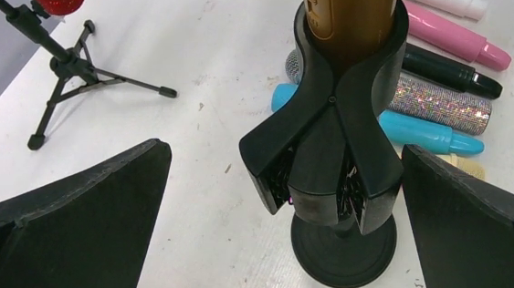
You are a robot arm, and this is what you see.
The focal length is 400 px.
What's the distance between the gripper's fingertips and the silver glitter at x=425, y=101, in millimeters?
Approximately 321 millimeters
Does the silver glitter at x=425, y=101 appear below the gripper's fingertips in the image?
No
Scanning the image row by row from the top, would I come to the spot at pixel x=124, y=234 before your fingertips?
No
